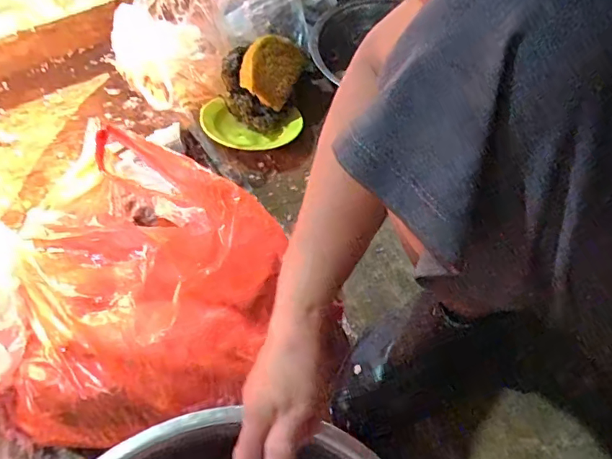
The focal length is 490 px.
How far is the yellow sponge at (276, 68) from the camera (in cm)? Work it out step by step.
Edge pixels: (289, 39), (258, 99)
True size: about 9.6 cm
Size in the image = sqrt((289 - 258)^2 + (99 - 39)^2) = 68 px
Depth = focal length * true size / size in the image = 490 * 9.6 / 68 = 69.2 cm
